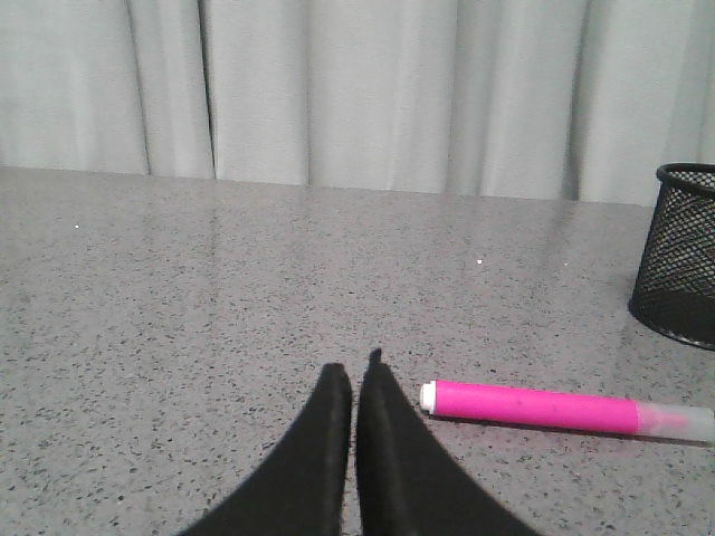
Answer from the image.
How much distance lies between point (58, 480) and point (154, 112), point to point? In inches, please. It comes to 18.5 in.
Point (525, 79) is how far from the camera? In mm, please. Roughly 588 mm from the viewpoint.
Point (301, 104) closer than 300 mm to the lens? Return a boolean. false
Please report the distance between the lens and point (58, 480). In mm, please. Looks like 212 mm.
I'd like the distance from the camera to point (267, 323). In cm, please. 33.1 cm from the camera.
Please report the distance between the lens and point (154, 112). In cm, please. I'd say 60.4 cm.
